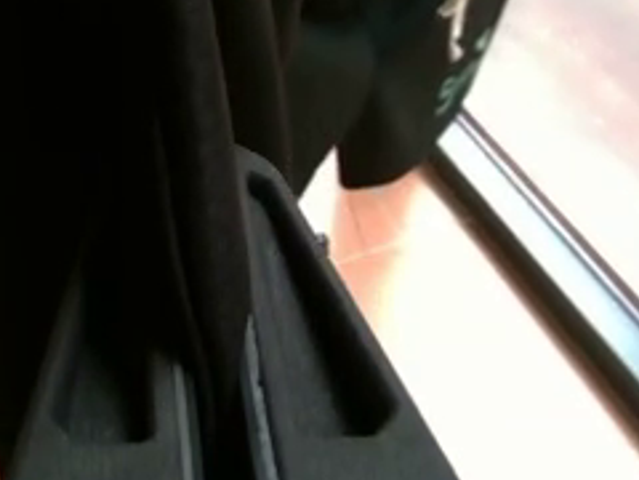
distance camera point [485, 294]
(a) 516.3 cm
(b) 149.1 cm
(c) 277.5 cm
b
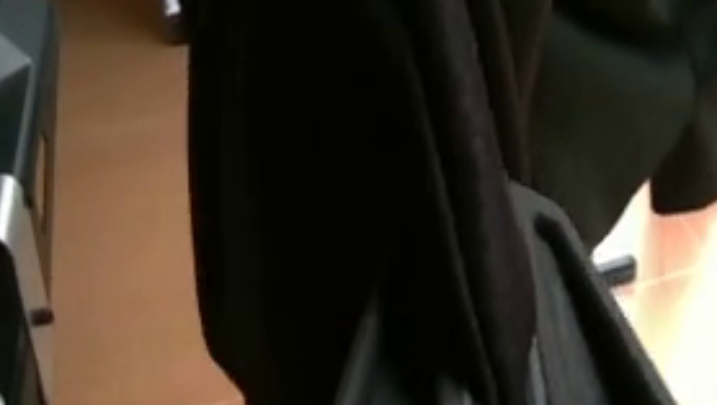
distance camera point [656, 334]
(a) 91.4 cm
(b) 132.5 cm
b
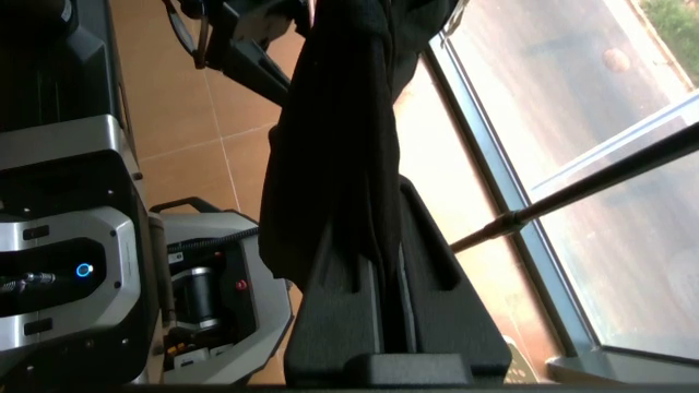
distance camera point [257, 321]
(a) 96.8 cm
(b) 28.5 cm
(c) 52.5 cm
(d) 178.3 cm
a
